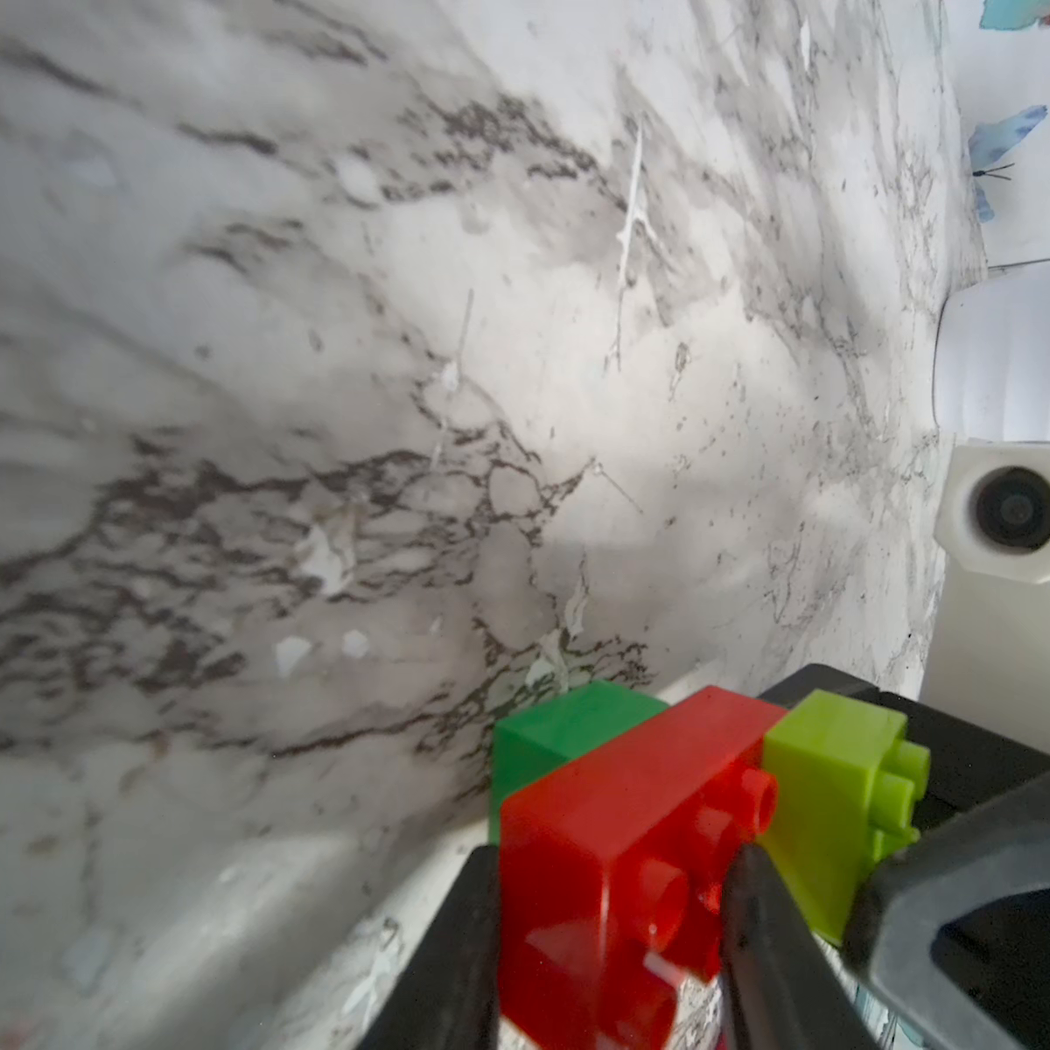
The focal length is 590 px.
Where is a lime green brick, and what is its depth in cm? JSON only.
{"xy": [848, 771], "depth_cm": 9.4}
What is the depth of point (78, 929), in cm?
6.2
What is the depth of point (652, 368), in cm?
13.1
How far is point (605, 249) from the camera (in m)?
0.115
